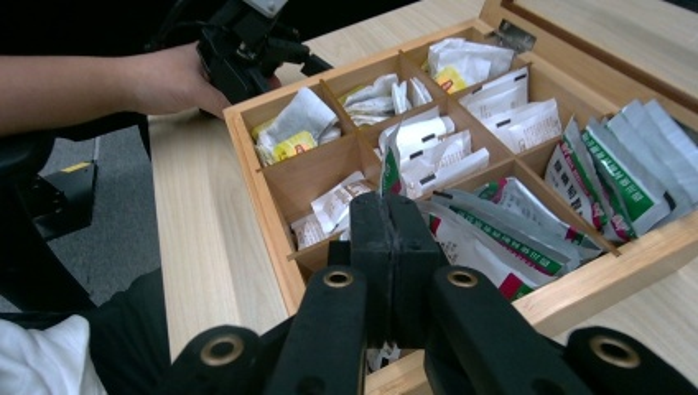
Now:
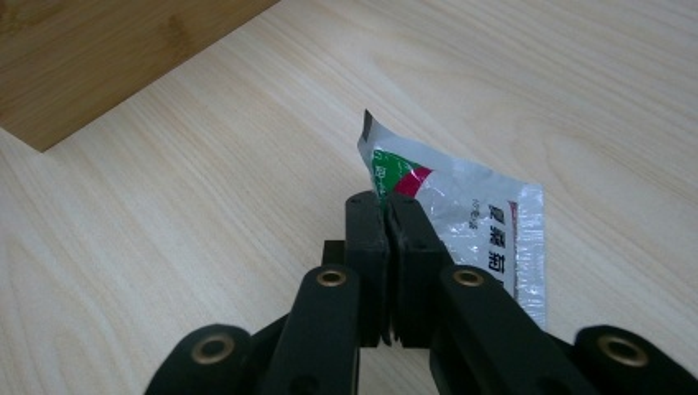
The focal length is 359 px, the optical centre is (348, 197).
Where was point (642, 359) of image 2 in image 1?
on the gripper
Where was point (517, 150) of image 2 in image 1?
out of view
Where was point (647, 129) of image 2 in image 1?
out of view
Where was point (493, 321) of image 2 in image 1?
on the gripper
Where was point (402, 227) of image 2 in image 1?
on the gripper
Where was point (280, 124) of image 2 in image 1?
out of view
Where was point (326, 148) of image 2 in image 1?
out of view
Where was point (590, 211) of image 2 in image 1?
out of view
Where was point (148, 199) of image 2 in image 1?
out of view
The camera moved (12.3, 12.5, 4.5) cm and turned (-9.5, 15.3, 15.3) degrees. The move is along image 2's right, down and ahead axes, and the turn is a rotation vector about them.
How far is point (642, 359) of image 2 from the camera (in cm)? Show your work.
Same point in image 1: it moves with the camera, so can't triangulate
Depth by eye ≈ 5.2 cm
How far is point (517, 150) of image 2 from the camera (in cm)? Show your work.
Same point in image 1: out of view, so can't triangulate
Depth by eye ≈ 15.4 cm
